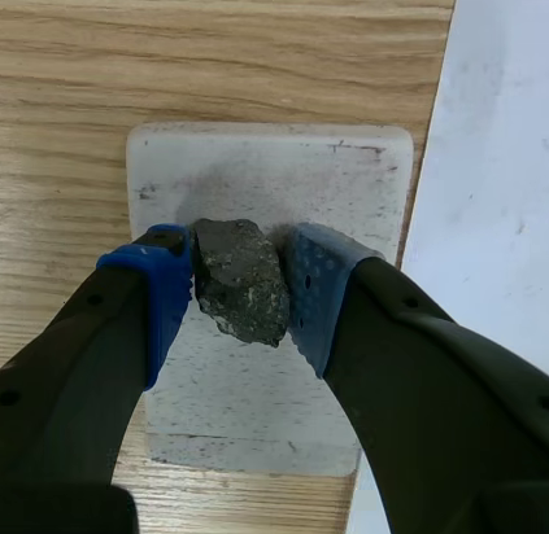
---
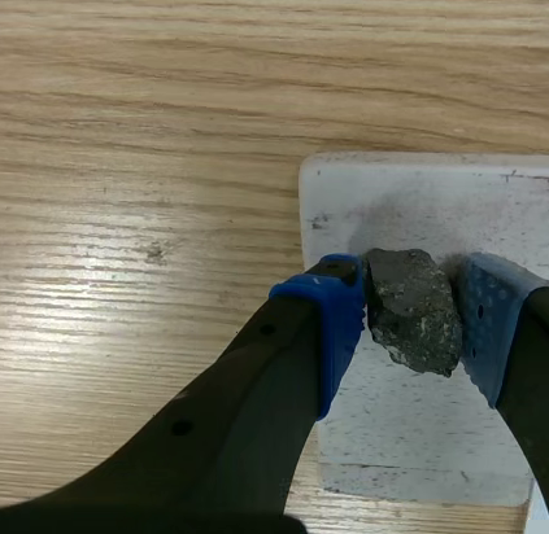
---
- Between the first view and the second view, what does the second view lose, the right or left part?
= right
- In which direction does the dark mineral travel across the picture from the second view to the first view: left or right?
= left
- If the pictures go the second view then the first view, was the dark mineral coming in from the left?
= no
